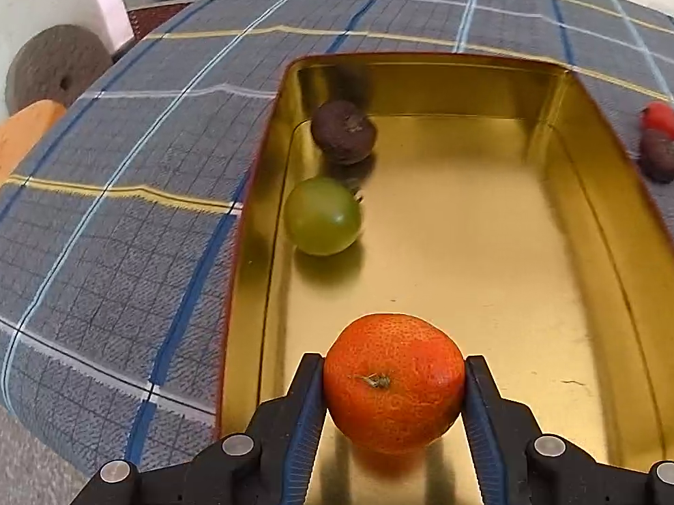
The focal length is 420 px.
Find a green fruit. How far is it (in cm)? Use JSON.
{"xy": [323, 216], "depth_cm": 17.8}
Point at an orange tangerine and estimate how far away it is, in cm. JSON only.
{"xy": [393, 381], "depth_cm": 11.4}
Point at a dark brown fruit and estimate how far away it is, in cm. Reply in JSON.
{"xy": [344, 131], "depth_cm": 22.0}
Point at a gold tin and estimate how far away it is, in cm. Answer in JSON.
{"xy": [649, 272], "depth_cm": 16.8}
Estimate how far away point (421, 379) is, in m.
0.114
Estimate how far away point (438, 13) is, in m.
0.376
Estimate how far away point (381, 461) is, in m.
0.151
